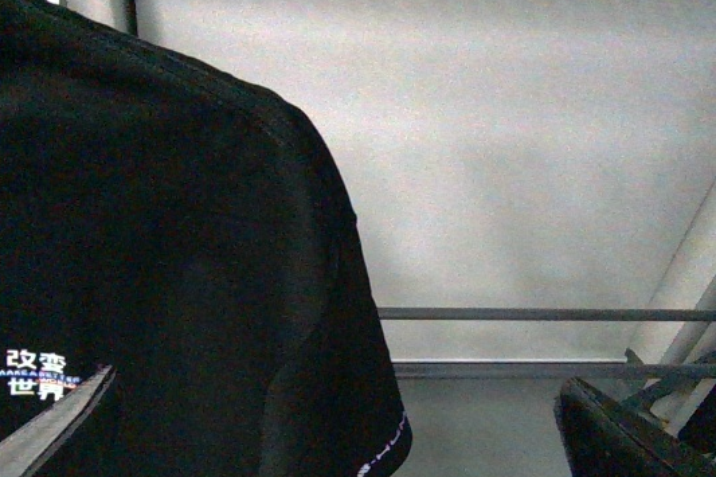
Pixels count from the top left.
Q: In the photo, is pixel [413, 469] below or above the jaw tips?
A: Pixel [413, 469] appears below the jaw tips in the photo.
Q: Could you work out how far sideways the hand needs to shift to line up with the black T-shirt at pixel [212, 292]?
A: Roughly 4 cm left.
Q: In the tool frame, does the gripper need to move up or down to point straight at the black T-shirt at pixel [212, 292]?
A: It's down.
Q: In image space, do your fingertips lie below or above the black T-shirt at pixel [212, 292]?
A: The fingertips appear below the black T-shirt at pixel [212, 292] in the image.
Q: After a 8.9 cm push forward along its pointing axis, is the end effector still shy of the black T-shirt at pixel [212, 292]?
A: Yep
